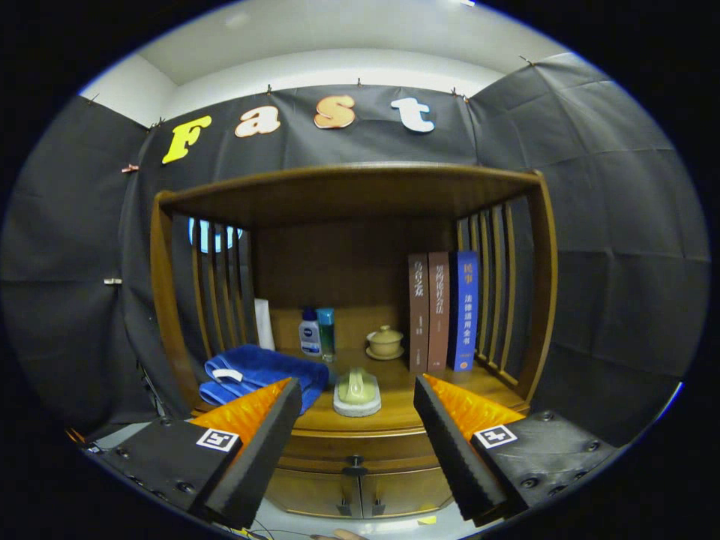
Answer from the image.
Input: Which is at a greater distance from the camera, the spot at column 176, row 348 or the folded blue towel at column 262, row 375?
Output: I think the folded blue towel at column 262, row 375.
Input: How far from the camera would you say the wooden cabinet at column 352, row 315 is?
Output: I'd say 60.5cm.
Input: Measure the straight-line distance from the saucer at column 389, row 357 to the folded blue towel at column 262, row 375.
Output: Roughly 28.2cm.
